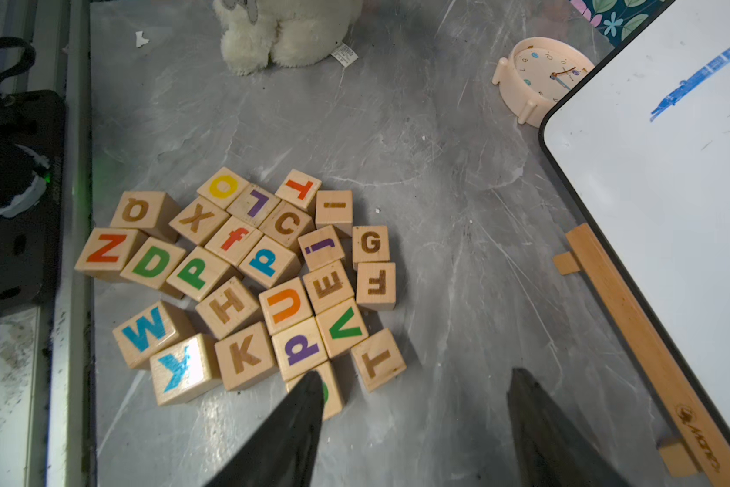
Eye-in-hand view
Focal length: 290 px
1. Of right or left, which half of the picture lacks the part of the wooden stand near (706, 444)?
Left
2. Pushing it away from the image centre, which direction does the wooden stand near (706, 444) go: left or right?
Right
3. Nudge the white plush dog near (308, 1) a little leftward in the picture: are the clock near (543, 68) and the white plush dog near (308, 1) then closer together or further apart?
Further apart
4. In the camera's image, would moving the white plush dog near (308, 1) straight to the left head it toward the clock near (543, 68)?
No
